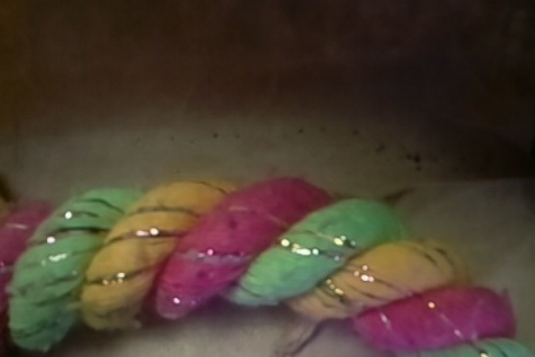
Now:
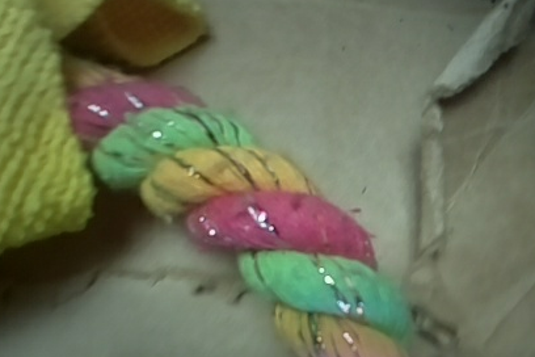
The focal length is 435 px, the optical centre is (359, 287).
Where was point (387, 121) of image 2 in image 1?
out of view
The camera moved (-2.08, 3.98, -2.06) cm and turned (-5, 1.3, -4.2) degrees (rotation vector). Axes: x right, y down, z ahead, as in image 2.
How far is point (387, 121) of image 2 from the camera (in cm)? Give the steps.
Match in image 1: out of view, so can't triangulate
Estimated depth: about 9.1 cm
